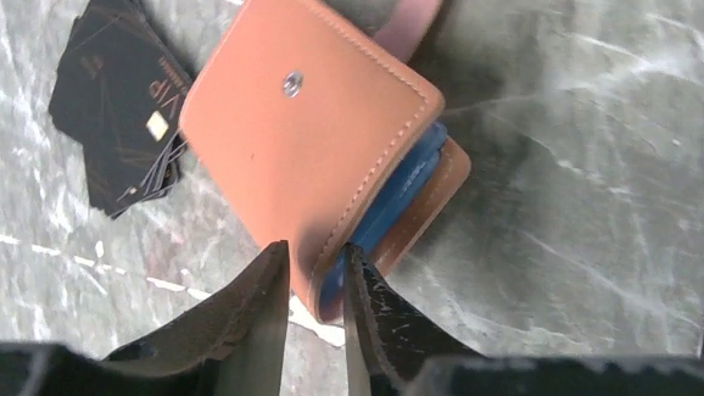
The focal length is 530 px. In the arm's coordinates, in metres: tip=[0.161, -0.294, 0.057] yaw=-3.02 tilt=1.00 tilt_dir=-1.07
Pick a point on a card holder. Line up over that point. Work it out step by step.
Card holder: pixel (307, 113)
Spot straight below the gripper: (315, 252)
Gap right in the image ≈ -0.008 m
Gap up in the image ≈ 0.041 m
Image right, in the arm's axes = (cos(yaw), sin(yaw)) = (cos(-3.02), sin(-3.02)) = (-0.993, -0.121)
Image up, in the arm's axes = (-sin(yaw), cos(yaw)) = (0.121, -0.993)
Move = gap right × image right + gap up × image up = -0.008 × (-0.993, -0.121) + 0.041 × (0.121, -0.993) = (0.013, -0.040) m
Target = tip + move = (0.161, -0.294) + (0.013, -0.040) = (0.174, -0.334) m
Distance to move = √(0.013² + (-0.040)²) = 0.042 m
Lined up already (within 0.02 m)? 0.042 ≥ 0.02, so no
